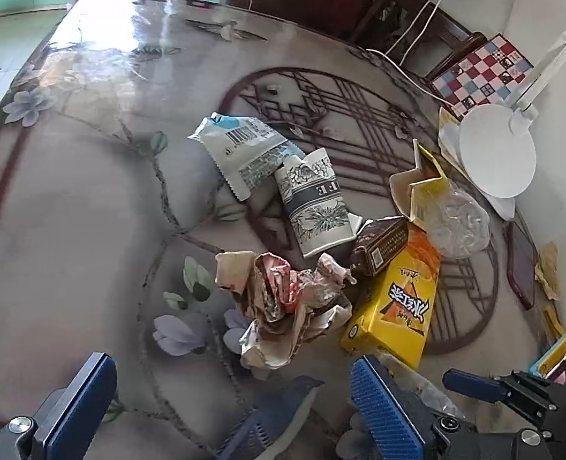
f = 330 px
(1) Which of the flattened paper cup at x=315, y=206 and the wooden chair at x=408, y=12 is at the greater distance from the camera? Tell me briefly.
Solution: The wooden chair, I'd say.
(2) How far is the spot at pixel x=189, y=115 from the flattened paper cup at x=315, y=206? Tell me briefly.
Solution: Around 16.1 cm.
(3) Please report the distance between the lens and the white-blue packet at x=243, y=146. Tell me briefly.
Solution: About 26.5 cm from the camera.
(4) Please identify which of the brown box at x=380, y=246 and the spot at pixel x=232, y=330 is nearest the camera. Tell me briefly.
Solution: The spot at pixel x=232, y=330 is in front.
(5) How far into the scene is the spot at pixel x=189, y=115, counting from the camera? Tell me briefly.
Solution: Its depth is about 30.7 cm.
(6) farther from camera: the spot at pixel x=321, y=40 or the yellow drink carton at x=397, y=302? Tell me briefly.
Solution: The spot at pixel x=321, y=40 is the more distant one.
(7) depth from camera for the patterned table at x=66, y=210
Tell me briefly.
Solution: 20.4 cm from the camera.
